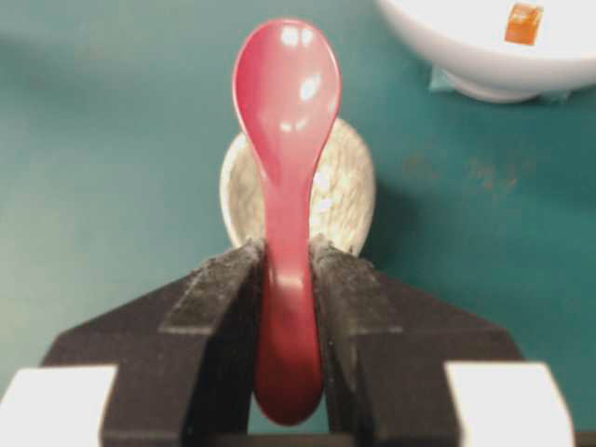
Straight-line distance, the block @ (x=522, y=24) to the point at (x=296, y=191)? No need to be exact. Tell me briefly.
Just about 193 mm.

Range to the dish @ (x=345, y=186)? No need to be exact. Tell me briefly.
About 264 mm.

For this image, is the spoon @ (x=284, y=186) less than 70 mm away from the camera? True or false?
false

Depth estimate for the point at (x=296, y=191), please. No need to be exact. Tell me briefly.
Estimated at 162 mm.

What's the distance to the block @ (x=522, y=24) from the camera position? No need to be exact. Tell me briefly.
Depth: 293 mm.

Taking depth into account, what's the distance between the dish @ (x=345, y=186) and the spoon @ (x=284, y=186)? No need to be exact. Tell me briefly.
Just about 104 mm.

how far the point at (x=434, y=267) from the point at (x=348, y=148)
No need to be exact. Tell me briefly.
Around 63 mm, point to point.

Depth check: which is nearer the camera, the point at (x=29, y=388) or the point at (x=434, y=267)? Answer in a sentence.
That's the point at (x=29, y=388).

